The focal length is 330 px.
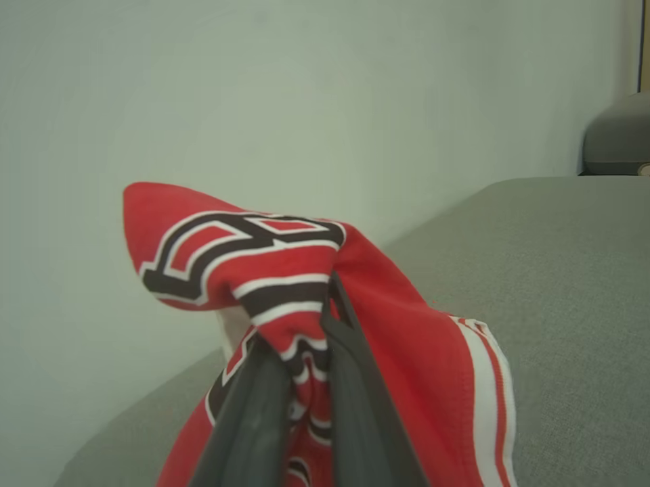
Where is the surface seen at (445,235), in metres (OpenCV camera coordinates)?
(0.207, -0.014, 0.558)

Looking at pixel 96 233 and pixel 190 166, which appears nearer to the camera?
pixel 96 233

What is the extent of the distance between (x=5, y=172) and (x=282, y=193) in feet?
0.98

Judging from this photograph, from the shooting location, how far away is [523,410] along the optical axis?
0.22 meters

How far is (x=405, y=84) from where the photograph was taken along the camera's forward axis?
573mm

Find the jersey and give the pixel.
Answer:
(420, 352)

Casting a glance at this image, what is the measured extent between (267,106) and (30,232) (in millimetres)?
303

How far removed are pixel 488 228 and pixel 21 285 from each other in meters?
0.63

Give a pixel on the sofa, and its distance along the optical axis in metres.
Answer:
[601,284], 0.339 metres

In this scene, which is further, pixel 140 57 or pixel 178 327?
pixel 178 327

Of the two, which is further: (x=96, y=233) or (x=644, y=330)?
(x=96, y=233)

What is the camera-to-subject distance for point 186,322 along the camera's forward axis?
0.42 meters

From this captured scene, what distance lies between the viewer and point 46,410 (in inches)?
13.59

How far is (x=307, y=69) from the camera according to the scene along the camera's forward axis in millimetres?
464

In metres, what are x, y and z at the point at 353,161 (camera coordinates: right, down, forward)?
(0.047, -0.133, 0.540)

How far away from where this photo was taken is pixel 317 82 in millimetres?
478

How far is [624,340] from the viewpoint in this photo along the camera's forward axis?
0.864 feet

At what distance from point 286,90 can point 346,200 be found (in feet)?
0.61

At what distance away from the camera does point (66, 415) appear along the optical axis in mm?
359
